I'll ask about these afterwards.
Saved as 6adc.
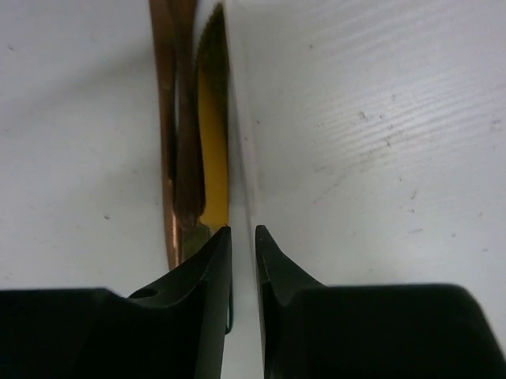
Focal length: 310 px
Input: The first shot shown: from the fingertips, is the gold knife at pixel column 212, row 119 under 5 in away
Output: yes
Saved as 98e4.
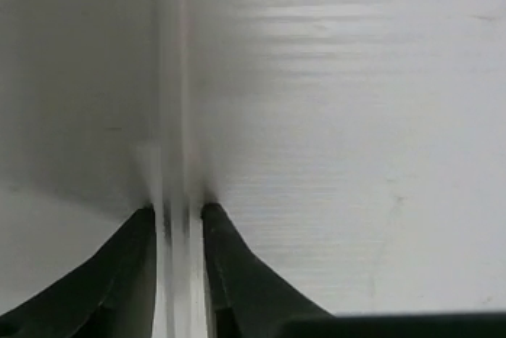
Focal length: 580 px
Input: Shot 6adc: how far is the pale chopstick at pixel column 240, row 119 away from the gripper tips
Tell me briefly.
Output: The gap is 2 in.
